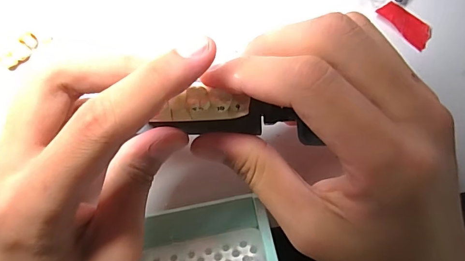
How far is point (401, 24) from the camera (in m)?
0.213
